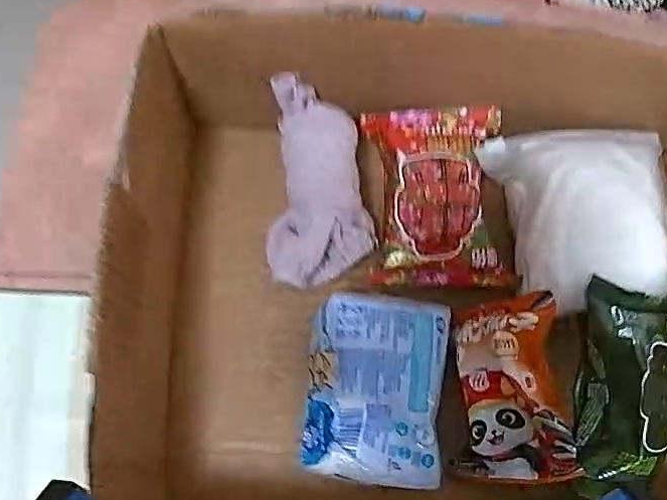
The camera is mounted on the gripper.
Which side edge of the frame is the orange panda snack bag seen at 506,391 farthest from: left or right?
left
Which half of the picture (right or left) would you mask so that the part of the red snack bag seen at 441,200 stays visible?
left
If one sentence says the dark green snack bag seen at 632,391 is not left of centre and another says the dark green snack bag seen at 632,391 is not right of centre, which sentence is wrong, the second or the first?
the second
